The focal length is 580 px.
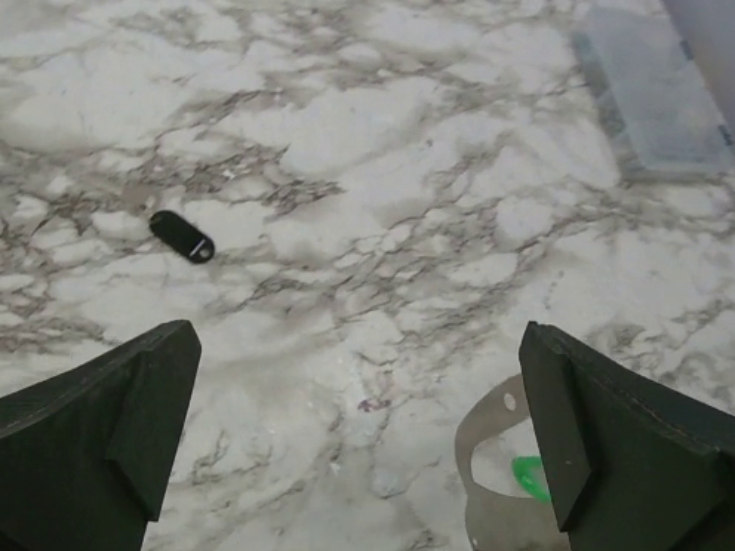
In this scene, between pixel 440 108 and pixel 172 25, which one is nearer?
pixel 172 25

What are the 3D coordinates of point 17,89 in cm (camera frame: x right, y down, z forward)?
(-23.9, -12.7, 39.7)

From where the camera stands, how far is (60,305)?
35.8 cm

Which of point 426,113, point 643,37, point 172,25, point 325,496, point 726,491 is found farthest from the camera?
point 643,37

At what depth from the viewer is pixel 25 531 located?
0.272 feet

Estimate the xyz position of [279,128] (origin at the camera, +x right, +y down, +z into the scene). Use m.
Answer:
(-0.070, -0.118, 0.465)

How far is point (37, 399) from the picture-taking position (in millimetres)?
96

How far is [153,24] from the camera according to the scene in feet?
1.498

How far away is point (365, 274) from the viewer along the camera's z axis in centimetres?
44.5

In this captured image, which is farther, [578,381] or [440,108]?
[440,108]

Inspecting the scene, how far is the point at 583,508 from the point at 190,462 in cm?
29.3

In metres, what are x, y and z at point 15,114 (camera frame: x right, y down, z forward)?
(-0.236, -0.108, 0.390)

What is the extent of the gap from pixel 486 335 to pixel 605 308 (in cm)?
13.6

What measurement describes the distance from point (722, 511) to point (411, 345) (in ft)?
1.227

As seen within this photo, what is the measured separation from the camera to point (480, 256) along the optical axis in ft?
1.614

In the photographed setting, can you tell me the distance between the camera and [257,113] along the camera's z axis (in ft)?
1.515

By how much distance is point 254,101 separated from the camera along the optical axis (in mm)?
465

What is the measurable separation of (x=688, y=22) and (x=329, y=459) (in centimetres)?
76.1

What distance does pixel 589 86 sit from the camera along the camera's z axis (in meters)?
0.636

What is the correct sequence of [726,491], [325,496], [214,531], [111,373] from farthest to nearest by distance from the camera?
[325,496]
[214,531]
[111,373]
[726,491]

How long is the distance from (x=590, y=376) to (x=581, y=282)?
447 millimetres

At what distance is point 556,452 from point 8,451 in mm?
103
